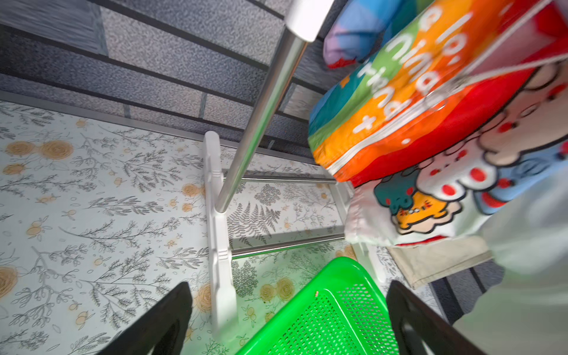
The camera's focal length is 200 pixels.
Query: How far would the fingers have to move in a straight line to touch the green perforated plastic basket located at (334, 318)? Round it.
Result: About 16 inches.
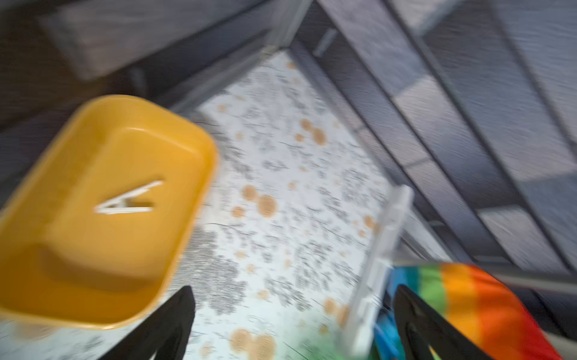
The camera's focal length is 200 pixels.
Query: How far would the fingers have to move in a straight line to touch the white clothespin located at (115, 205)? Round it.
Result: About 12 inches.
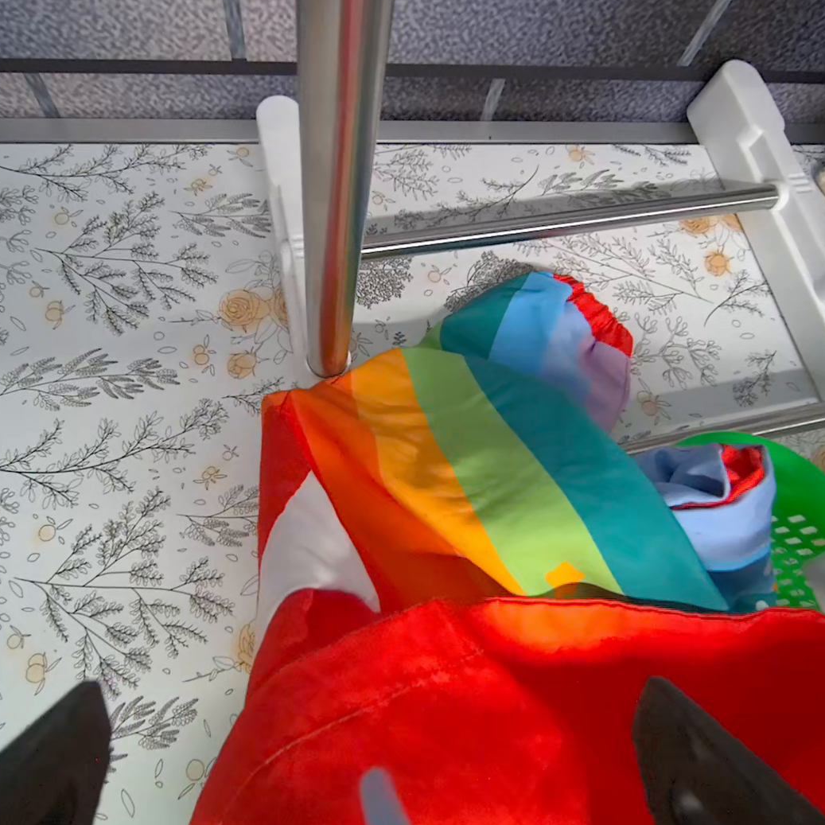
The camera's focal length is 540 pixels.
Query: How far would the fingers have to move in a straight line to touch the green perforated plastic basket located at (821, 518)? Round it.
Result: About 11 inches.
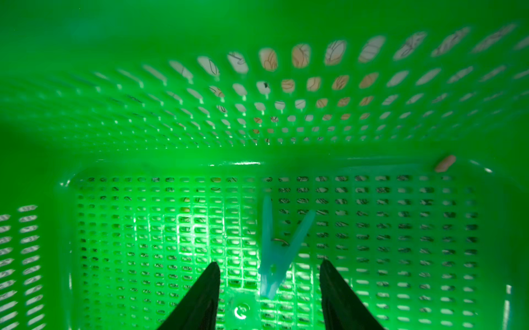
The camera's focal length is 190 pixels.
Query: How far would the fingers have to move in a straight line to touch the green tray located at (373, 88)? Round it.
Result: About 4 inches.
